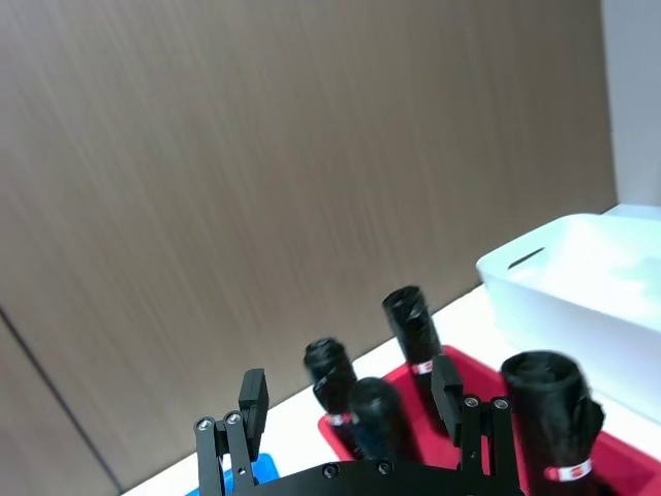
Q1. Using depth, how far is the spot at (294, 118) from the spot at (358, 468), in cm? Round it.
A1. 46 centimeters.

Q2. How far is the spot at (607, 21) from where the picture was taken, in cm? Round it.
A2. 70 centimeters.

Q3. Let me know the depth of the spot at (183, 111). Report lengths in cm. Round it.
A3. 47 centimeters.

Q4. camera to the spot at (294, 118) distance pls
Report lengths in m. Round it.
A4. 0.52 meters.

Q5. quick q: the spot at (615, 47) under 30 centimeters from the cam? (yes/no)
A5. No.

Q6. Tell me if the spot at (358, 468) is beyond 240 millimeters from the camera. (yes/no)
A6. No.

